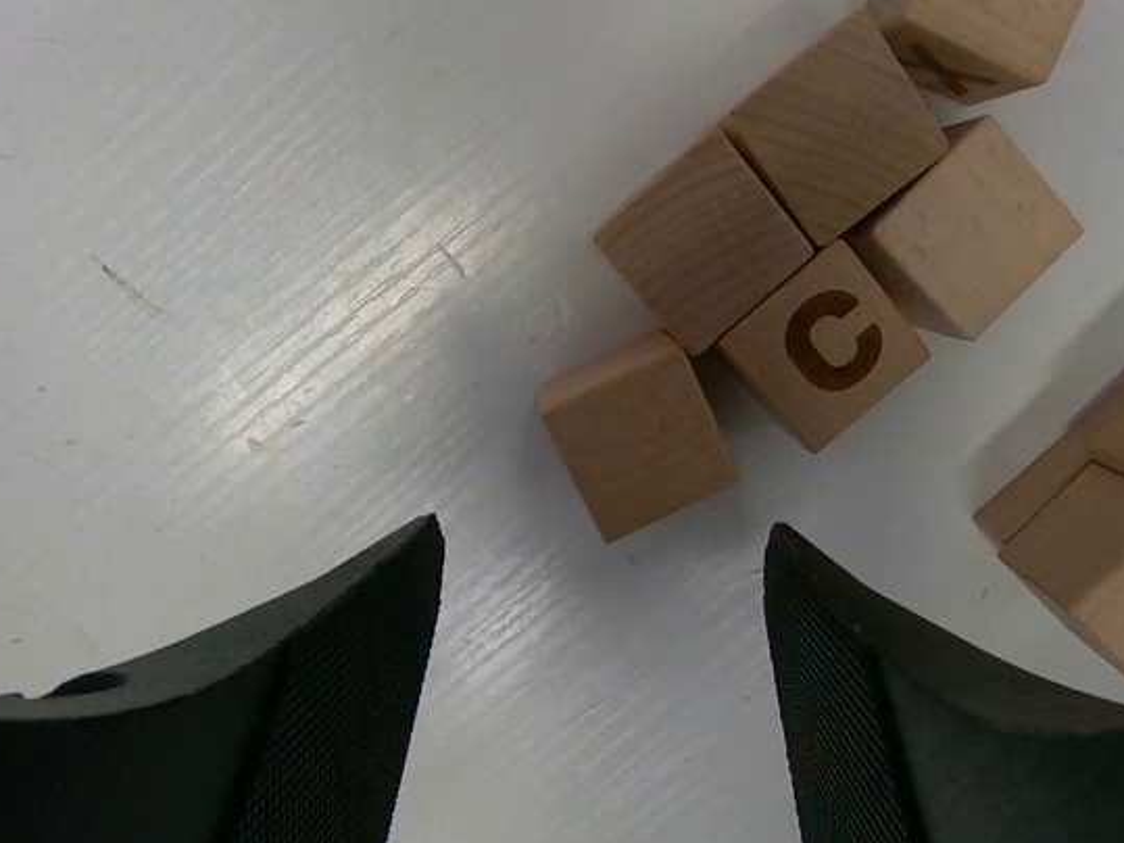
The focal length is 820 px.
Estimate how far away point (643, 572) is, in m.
0.194
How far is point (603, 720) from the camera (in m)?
0.203
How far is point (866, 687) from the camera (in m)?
0.082
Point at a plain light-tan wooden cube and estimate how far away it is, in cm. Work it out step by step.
Position in the image: (974, 232)
Edges: (915, 182), (1023, 290)
Apparent span = √((1023 − 915)² + (290 − 182)²) = 153 px
Physical span ≈ 2.9 cm
Distance = focal length × physical span ÷ apparent span = 820 × 2.9 ÷ 153 = 15.5 cm
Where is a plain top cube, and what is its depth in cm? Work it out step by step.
Position in the image: (701, 243)
Edges: (643, 295), (767, 190)
Apparent span = √((767 − 643)² + (295 − 190)²) = 162 px
Physical span ≈ 2.9 cm
Distance = focal length × physical span ÷ apparent span = 820 × 2.9 ÷ 162 = 14.7 cm
